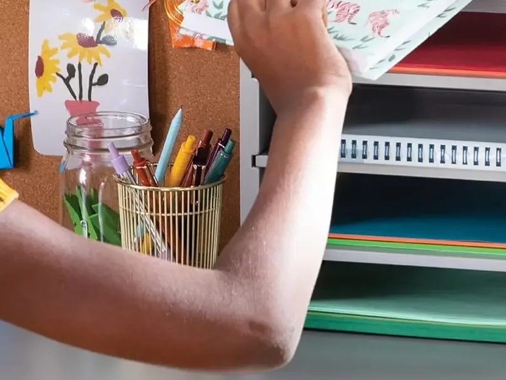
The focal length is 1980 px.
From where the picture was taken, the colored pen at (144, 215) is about 1.6 m away.
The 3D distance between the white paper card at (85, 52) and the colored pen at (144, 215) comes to 0.2 m.
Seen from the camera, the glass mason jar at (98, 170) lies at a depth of 1.7 m.
